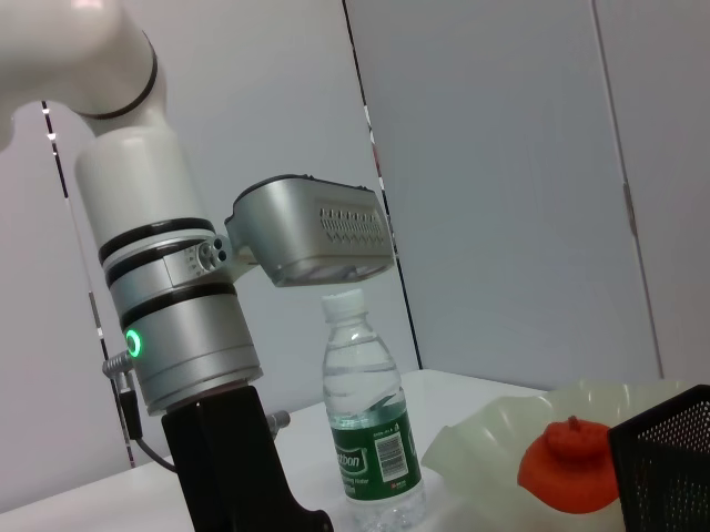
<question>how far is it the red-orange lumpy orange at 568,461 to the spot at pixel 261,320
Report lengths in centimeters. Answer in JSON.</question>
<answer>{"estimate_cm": 53.7}</answer>
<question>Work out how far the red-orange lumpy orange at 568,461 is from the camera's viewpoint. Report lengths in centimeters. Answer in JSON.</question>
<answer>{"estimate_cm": 42.7}</answer>
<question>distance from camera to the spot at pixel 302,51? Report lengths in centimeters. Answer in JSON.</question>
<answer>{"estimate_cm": 91.8}</answer>
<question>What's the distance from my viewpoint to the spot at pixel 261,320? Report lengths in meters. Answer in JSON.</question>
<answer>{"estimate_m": 0.892}</answer>
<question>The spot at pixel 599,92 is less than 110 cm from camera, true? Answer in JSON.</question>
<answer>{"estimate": true}</answer>
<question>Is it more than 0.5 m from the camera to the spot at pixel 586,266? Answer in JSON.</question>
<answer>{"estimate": true}</answer>
